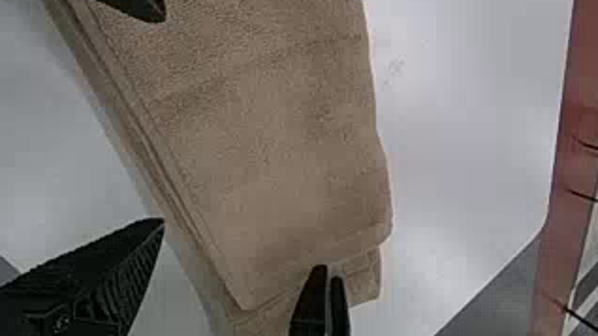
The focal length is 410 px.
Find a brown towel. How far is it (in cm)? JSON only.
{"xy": [236, 85], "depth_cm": 26.5}
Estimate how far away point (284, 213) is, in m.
0.332
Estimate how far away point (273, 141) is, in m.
0.298
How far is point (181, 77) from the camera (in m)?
0.241
